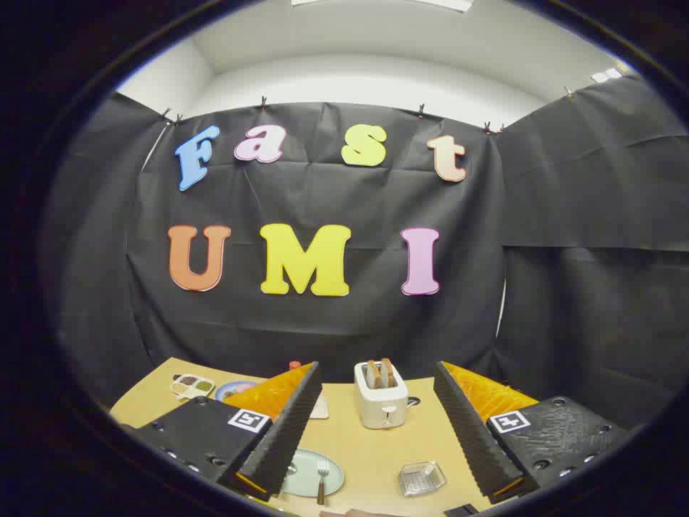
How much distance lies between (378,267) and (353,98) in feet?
3.329

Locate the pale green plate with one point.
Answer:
[311,474]

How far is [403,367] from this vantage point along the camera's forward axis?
2.789ft

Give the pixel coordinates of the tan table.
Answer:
[376, 444]

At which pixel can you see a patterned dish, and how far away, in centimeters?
(234, 389), 59.5 centimeters

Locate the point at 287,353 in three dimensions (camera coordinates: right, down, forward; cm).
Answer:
(-24.1, 42.6, 82.9)

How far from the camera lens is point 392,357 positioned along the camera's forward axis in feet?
2.784

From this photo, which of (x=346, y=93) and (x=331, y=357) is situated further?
(x=346, y=93)

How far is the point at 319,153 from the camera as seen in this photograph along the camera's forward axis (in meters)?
0.892

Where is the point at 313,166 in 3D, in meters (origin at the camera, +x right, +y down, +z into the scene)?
(-0.143, -0.436, 0.887)

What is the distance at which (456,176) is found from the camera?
0.906m

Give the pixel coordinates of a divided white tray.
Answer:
(191, 385)

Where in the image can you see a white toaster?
(380, 401)

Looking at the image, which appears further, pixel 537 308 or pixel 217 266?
pixel 217 266

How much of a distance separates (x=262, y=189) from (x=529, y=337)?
1.268 meters

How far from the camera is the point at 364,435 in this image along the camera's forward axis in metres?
0.443

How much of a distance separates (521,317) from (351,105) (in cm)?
138.2

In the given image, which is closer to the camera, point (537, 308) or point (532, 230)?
point (537, 308)

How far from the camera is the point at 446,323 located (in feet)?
2.830

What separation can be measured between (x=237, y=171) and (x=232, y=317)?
0.695m

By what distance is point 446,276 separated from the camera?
2.883 ft

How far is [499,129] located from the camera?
0.918m
